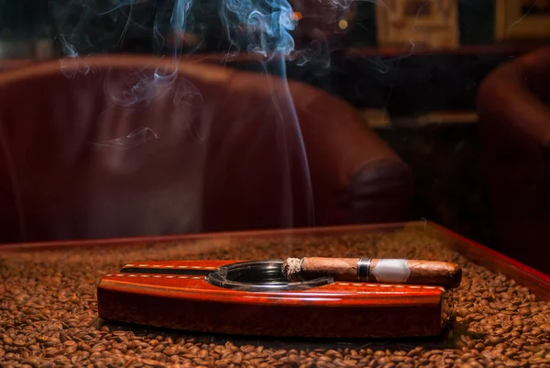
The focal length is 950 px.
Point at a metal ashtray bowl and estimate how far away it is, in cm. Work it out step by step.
Pixel: (259, 277)
Opposite edges: (208, 274), (333, 282)
Apparent size = sqrt((333 - 208)**2 + (282 - 274)**2) = 125 px
Actual size ~ 9.4 cm
Distance from the camera = focal length * actual size / apparent size = 950 * 9.4 / 125 = 71.4 cm
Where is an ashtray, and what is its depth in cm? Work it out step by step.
Pixel: (265, 301)
Opposite edges: (97, 290), (441, 315)
Apparent size = sqrt((441 - 97)**2 + (315 - 290)**2) = 345 px
Actual size ~ 24.0 cm
Distance from the camera = focal length * actual size / apparent size = 950 * 24.0 / 345 = 66.1 cm
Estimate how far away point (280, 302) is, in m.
0.651
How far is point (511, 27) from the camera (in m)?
1.031
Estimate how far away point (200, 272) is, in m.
0.719
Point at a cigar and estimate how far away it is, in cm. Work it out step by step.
Pixel: (374, 270)
Opposite edges: (282, 266), (460, 273)
Apparent size = sqrt((460 - 282)**2 + (273 - 266)**2) = 178 px
Actual size ~ 12.5 cm
Distance from the camera = focal length * actual size / apparent size = 950 * 12.5 / 178 = 66.7 cm
